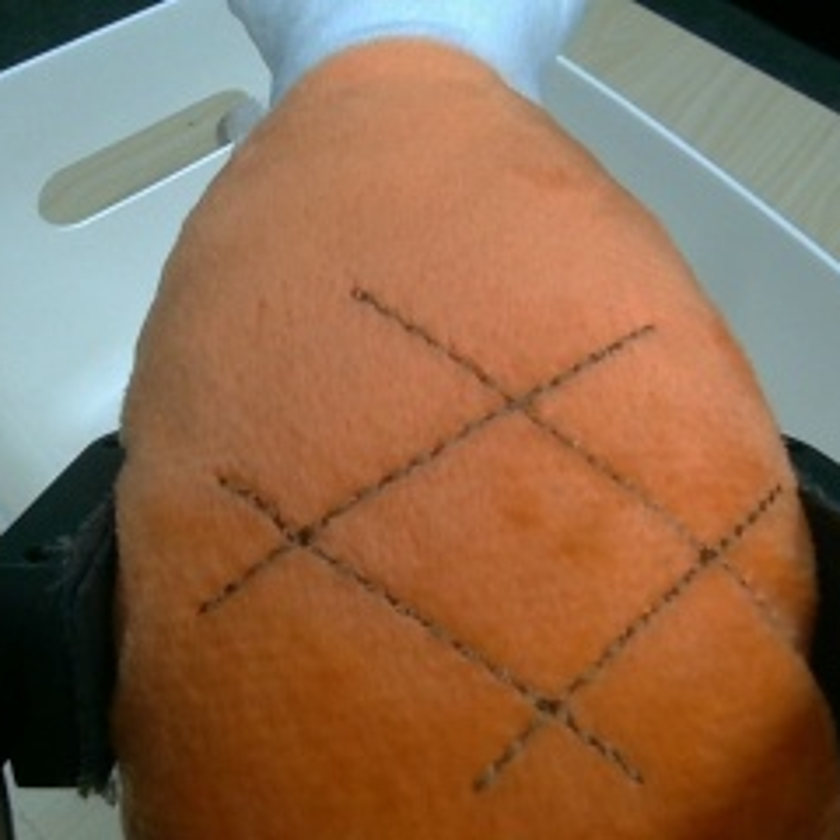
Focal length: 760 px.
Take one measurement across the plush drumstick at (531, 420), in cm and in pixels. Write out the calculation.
Actual size ≈ 6.2 cm
Edges: (124, 420), (775, 420)
Size in pixels = 775 − 124 = 651 px
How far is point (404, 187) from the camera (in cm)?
7.1
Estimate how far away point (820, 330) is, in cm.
20.6
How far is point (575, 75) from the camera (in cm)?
22.2
